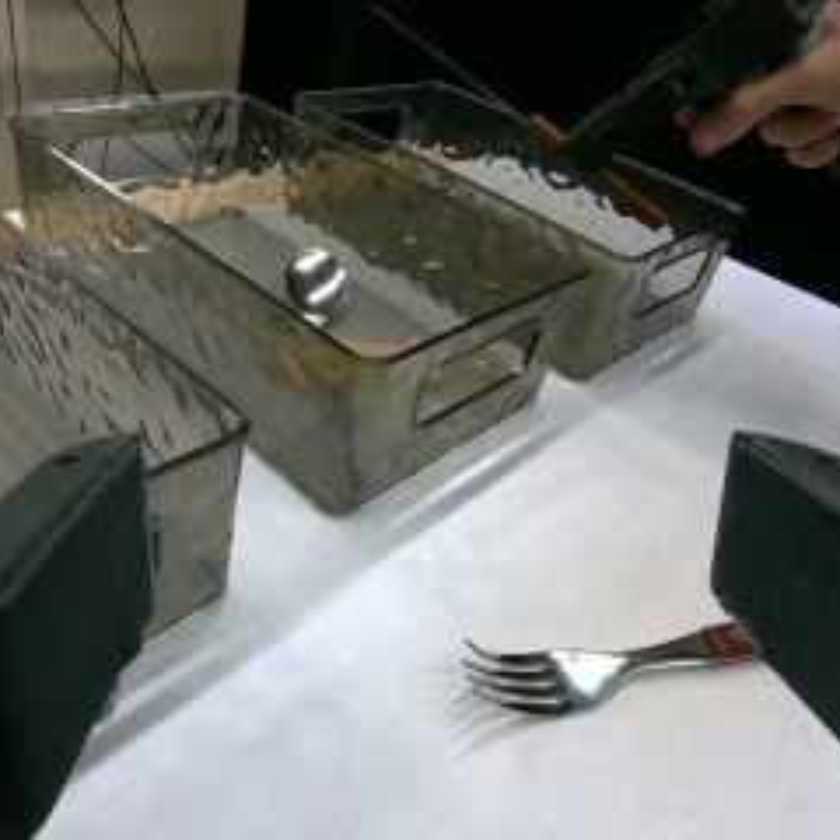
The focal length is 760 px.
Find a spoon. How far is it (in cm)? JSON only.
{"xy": [316, 271], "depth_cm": 41.1}
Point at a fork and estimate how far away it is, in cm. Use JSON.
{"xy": [561, 680], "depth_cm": 26.1}
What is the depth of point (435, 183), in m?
0.436
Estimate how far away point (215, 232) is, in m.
0.484
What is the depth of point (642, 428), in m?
0.393
